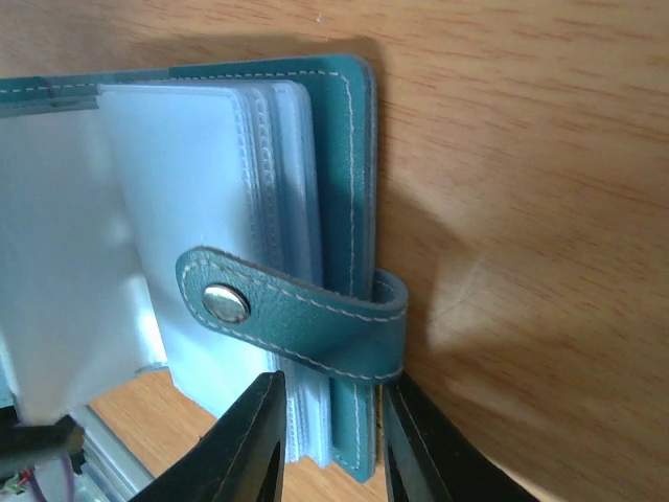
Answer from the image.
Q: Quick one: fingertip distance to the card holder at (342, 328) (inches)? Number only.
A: 1.1
